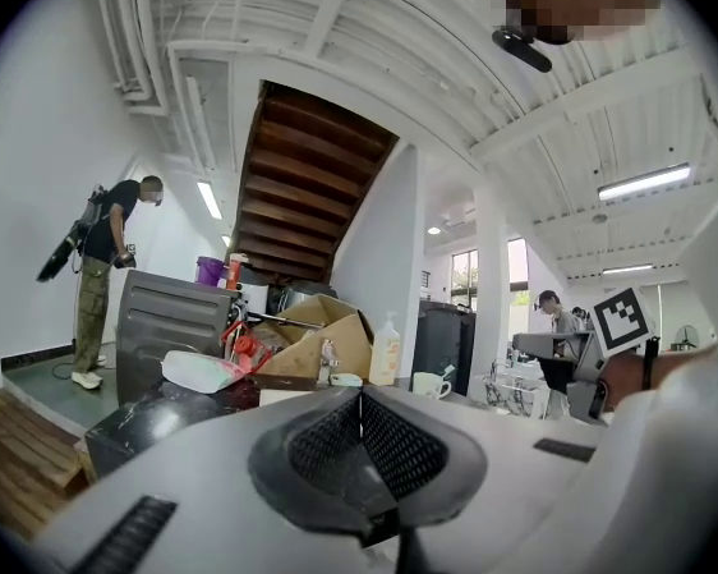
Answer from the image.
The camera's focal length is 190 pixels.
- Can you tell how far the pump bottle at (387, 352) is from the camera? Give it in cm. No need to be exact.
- Looks like 77 centimetres.
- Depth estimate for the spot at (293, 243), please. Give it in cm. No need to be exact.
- 243 centimetres.
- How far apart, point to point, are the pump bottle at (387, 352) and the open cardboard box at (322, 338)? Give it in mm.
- Best guess: 273 millimetres.
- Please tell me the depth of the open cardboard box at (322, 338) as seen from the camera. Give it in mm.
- Close to 748 millimetres.
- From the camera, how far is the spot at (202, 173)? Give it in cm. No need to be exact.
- Its depth is about 197 centimetres.
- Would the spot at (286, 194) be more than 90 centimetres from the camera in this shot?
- yes
